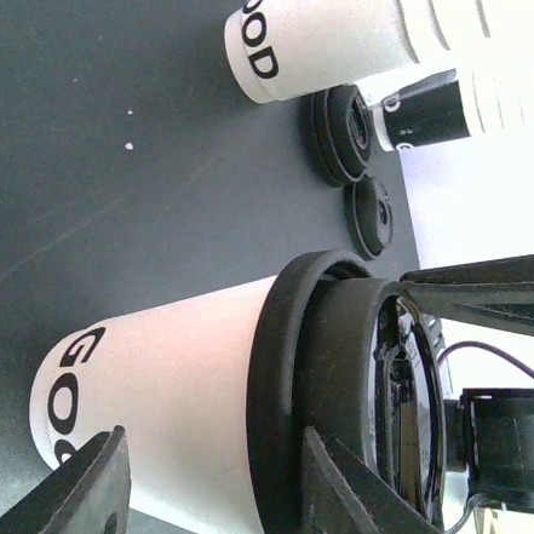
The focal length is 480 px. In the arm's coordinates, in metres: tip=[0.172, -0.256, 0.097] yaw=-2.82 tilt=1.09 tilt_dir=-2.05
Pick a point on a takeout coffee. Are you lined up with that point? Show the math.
Takeout coffee: pixel (174, 412)
Spot straight below the gripper: (215, 457)
Error right in the image ≈ 0.007 m, ignoring height (the point only appears left of the landing spot because of the viewpoint)
Error up in the image ≈ 0.008 m
Image right, in the arm's axes = (cos(yaw), sin(yaw)) = (cos(-2.82), sin(-2.82)) = (-0.949, -0.316)
Image up, in the arm's axes = (-sin(yaw), cos(yaw)) = (0.316, -0.949)
Move = error right · image right + error up · image up = 0.007 · (-0.949, -0.316) + 0.008 · (0.316, -0.949) = (-0.004, -0.010) m
New position = tip + move = (0.172, -0.256) + (-0.004, -0.010) = (0.168, -0.266) m
Length of the move = √((-0.004)² + (-0.010)²) = 0.011 m
Lined up (within 0.02 m)? 0.011 < 0.02, so yes
